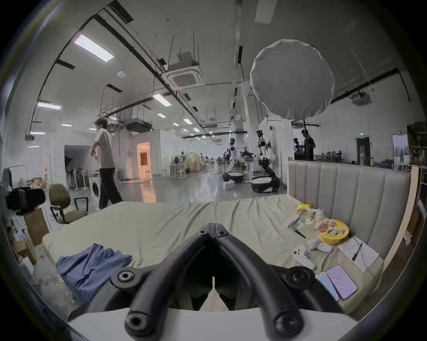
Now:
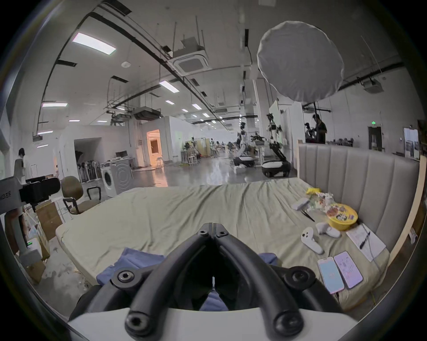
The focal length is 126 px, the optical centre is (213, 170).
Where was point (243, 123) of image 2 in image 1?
[232, 139]
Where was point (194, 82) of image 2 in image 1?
[186, 97]
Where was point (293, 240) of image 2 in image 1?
[285, 257]
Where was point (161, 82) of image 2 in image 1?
[154, 95]
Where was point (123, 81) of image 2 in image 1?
[118, 90]
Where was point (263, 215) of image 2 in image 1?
[254, 234]
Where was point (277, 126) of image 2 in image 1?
[267, 142]
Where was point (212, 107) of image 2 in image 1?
[203, 122]
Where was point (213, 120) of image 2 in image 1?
[203, 135]
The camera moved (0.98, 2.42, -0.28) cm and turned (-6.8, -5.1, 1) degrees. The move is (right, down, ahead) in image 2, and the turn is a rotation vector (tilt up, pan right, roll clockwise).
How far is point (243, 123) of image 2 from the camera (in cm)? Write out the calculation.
Same point in image 1: (232, 139)
Lens distortion: small
With the camera's turn undone = (232, 139) rotated by (6.8, 5.1, -1) degrees = (244, 121)
Disparity in y = 121 − 123 = -2 px, too small to triangulate
Depth by eye ≈ 405.3 cm
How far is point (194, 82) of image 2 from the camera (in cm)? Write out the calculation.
Same point in image 1: (186, 97)
Lens distortion: too large to triangulate
Depth by eye ≈ 667.5 cm
